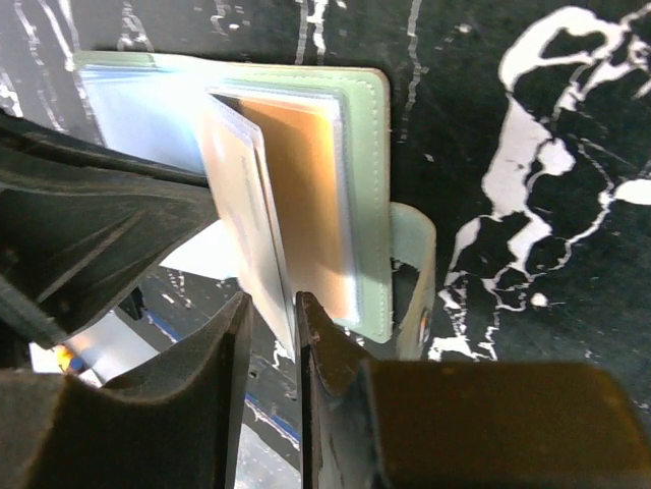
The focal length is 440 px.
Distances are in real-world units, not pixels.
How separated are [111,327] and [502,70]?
1.534 ft

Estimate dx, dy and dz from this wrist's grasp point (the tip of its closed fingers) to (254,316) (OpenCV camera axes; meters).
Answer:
(-0.020, 0.020, 0.089)

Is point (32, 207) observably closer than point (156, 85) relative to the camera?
Yes

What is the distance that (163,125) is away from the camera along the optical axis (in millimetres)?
183

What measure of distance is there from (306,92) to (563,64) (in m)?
0.07

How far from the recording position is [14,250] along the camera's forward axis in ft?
0.43

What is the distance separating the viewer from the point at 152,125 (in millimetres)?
189

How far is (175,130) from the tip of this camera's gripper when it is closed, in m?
0.09

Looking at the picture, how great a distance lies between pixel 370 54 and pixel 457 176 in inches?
1.56

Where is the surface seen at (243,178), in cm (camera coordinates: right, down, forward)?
(-2.5, -2.0, 13.2)

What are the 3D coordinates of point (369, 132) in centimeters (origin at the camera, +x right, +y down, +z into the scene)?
(1.2, -3.1, 12.6)

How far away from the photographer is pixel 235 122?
124 mm

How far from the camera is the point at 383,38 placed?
0.369 feet

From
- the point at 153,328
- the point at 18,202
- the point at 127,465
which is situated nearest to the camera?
the point at 127,465

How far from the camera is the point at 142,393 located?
2.33 inches

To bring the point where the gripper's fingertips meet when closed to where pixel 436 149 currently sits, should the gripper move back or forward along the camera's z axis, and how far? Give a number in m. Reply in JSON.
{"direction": "back", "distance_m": 0.027}

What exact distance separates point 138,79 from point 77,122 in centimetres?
8.6

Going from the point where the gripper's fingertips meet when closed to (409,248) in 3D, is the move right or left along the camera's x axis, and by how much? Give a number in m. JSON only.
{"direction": "right", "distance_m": 0.045}

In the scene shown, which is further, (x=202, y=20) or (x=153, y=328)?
(x=153, y=328)

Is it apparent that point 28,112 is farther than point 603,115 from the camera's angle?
Yes

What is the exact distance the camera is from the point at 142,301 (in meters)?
0.35

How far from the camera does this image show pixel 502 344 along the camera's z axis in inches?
5.73

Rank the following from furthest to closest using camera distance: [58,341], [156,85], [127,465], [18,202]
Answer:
[156,85], [58,341], [18,202], [127,465]

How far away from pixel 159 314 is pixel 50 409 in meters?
0.33

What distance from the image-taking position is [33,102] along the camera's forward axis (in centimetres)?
26.0

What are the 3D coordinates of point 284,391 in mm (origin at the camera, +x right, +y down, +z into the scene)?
(-26, 93, 276)

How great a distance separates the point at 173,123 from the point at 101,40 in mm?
50
